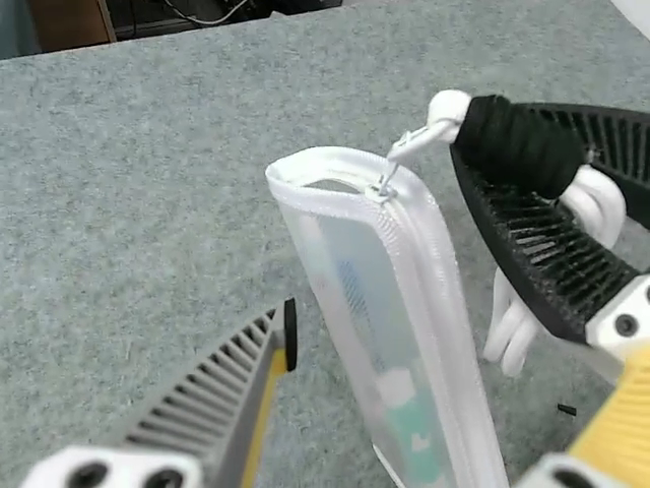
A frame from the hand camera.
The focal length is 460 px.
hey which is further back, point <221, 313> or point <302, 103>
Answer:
Point <302, 103> is further.
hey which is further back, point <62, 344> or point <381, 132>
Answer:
Point <381, 132> is further.
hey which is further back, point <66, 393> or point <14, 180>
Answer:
Point <14, 180> is further.
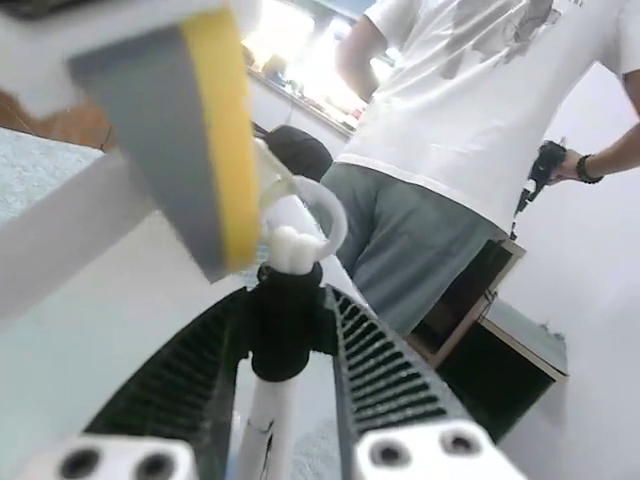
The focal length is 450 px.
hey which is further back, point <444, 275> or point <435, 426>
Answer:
Point <444, 275> is further.
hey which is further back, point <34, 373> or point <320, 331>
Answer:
Point <34, 373> is further.
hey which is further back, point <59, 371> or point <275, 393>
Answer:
Point <59, 371> is further.
